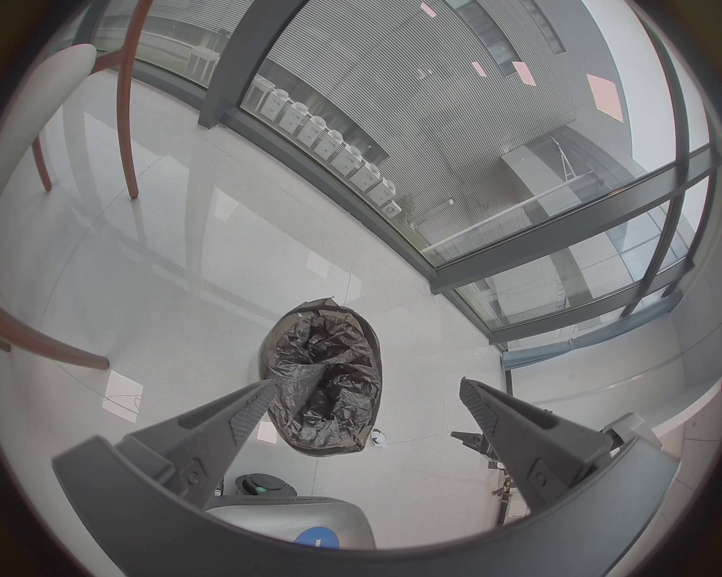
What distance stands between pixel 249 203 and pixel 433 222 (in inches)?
33.51

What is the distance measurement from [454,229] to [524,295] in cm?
101.2

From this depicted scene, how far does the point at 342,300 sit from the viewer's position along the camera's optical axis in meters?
0.70

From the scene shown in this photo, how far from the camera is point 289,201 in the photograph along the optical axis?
65.8 centimetres

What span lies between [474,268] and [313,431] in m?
1.14

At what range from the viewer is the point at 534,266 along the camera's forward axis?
1085mm

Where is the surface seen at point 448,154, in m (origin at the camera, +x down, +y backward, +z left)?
(-0.543, -0.655, -0.349)

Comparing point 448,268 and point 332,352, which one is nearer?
point 332,352

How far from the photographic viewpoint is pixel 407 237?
3.511 ft

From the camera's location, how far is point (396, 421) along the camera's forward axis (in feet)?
2.23

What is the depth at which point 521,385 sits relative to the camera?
2.06 metres

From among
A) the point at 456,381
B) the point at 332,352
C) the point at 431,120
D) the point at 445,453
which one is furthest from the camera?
the point at 456,381

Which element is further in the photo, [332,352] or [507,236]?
[507,236]

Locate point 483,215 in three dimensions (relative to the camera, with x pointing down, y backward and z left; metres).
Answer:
(-0.377, -0.869, -0.618)

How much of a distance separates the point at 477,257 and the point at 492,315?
0.95 metres

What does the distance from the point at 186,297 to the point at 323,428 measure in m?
0.41

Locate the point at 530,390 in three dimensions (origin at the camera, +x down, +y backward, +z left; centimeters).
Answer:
(137.7, -196.8, -229.4)

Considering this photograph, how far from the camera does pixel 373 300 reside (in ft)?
2.65

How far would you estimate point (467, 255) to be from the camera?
1.11m

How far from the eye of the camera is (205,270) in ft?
1.34

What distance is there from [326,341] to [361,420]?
15.7 cm

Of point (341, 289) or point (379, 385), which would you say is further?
point (341, 289)

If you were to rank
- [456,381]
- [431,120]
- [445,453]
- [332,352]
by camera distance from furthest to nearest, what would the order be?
[456,381], [445,453], [431,120], [332,352]
